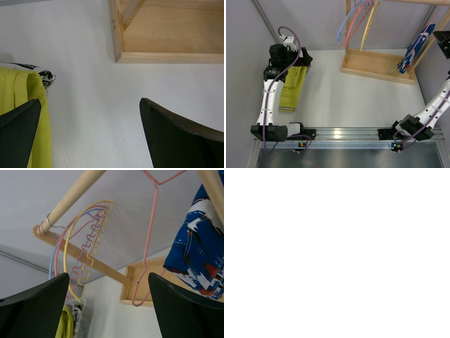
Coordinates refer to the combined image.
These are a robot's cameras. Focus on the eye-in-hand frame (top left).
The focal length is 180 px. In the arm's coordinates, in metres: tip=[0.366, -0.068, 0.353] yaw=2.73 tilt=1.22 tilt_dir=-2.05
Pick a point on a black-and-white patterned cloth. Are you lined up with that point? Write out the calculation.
Black-and-white patterned cloth: at (45, 77)
Where the gripper would land if lowered vertically: (66, 130)
Error right in the image ≈ -0.051 m
Error up in the image ≈ 0.074 m
Image right, in the arm's axes = (cos(yaw), sin(yaw)) = (cos(2.73), sin(2.73)) = (-0.916, 0.400)
Image up, in the arm's axes = (-sin(yaw), cos(yaw)) = (-0.400, -0.916)
Move = error right × image right + error up × image up = -0.051 × (-0.916, 0.400) + 0.074 × (-0.400, -0.916) = (0.017, -0.088) m
Goal = tip + move = (0.366, -0.068) + (0.017, -0.088) = (0.383, -0.156) m
Length of the move = √(0.017² + (-0.088)²) = 0.090 m
Lined up (within 0.02 m)? 0.090 ≥ 0.02, so no
